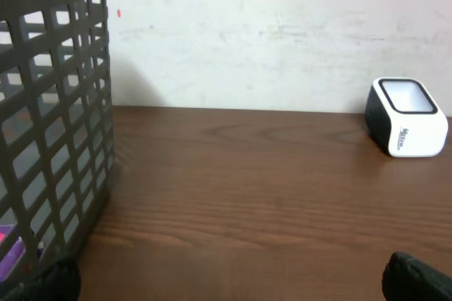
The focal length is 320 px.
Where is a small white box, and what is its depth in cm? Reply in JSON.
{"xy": [406, 118], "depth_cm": 45.3}
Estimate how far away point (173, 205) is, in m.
0.372
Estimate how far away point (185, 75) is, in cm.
58.5
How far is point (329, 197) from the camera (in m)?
0.393
